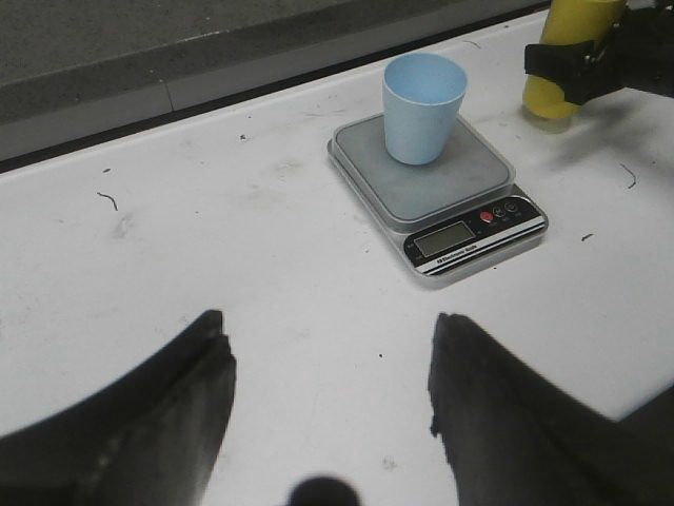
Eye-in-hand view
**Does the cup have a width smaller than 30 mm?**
No.

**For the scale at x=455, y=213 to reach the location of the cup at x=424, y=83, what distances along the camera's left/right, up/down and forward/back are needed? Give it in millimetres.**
27 mm to the left, 122 mm up, 8 mm forward.

